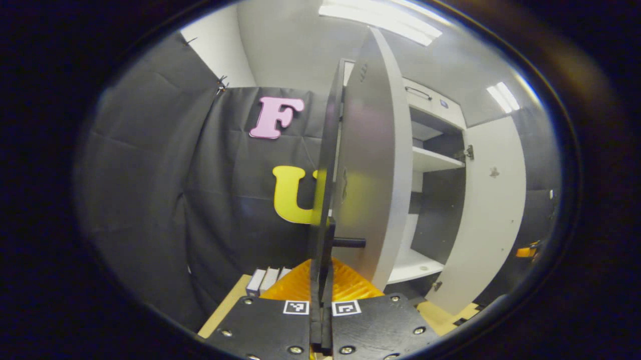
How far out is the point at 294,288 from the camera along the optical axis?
8.6 centimetres

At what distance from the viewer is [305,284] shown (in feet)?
0.307

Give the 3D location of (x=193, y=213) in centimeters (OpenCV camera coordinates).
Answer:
(-70.5, 19.8, 67.0)

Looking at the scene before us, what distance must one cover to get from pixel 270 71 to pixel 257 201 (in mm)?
2268

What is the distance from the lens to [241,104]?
84.7 cm

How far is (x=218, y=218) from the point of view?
0.742 m

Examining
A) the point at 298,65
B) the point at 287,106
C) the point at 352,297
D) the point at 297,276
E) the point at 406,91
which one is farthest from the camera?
the point at 298,65

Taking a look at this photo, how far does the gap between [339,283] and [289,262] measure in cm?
91.6

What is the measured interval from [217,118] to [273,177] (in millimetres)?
561

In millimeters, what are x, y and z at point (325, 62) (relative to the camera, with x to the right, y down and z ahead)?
(78, -1795, 1548)

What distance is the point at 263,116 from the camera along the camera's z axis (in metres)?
0.882

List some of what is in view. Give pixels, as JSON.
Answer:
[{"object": "grey shoe cabinet", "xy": [433, 159]}]

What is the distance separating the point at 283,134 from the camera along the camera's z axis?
36.05 inches

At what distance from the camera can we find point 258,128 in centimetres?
87.1

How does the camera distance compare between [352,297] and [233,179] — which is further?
[233,179]

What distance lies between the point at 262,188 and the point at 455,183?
967 millimetres

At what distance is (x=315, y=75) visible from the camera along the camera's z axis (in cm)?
175.8

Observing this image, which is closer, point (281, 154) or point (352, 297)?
point (352, 297)
